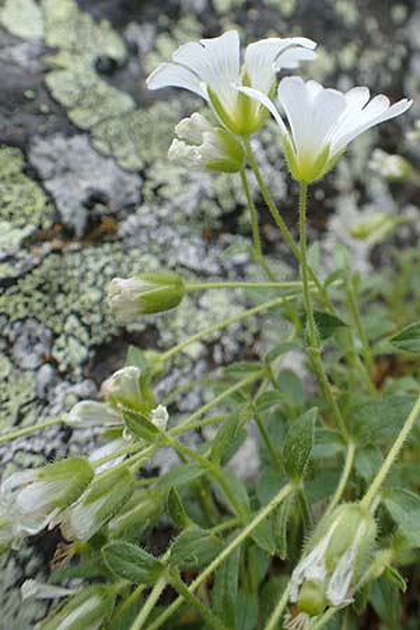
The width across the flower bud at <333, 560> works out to 0.4 in.
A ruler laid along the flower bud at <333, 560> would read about 0.7 in.
